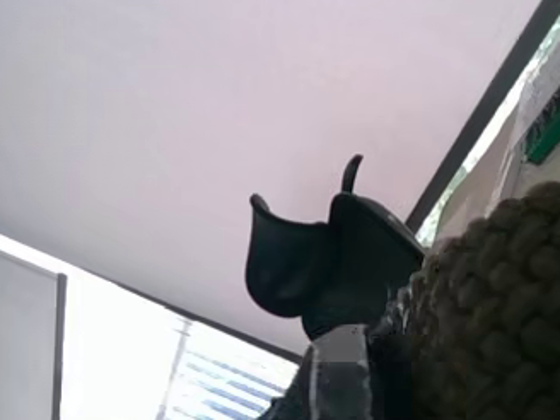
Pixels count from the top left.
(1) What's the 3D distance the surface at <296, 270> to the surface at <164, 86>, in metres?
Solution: 0.406 metres
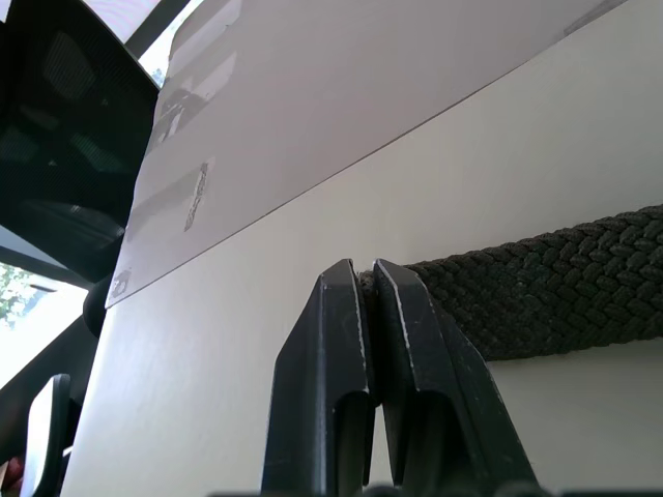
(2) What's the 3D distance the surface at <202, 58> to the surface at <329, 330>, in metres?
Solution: 0.471 metres
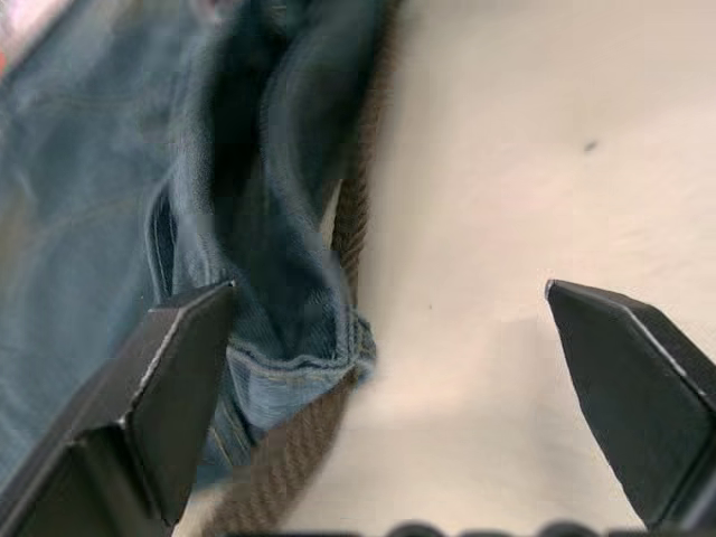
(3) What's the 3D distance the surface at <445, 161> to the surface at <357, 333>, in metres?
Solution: 0.067 metres
